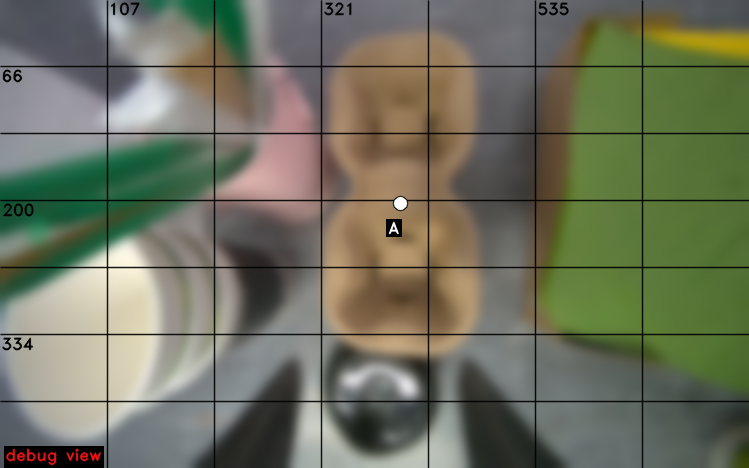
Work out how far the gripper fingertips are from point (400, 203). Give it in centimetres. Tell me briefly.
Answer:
About 11.4 cm from point (400, 203).
